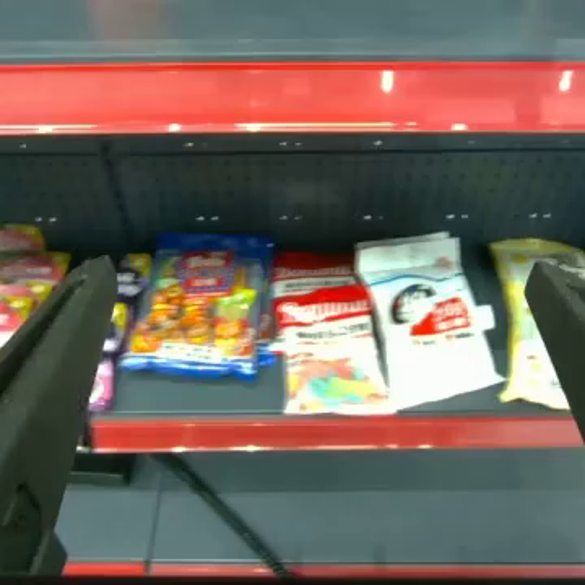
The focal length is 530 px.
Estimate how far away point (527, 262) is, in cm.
75.5
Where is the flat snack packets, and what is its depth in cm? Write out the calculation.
Location: (192, 306)
Edges: (139, 302), (272, 307)
Span in pixels = √((272 − 139)² + (307 − 302)²) = 133 px
Real span ≈ 17.3 cm
Distance = focal length × real span ÷ span in pixels = 530 × 17.3 ÷ 133 = 68.9 cm
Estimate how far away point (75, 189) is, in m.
0.725
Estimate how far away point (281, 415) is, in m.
0.615
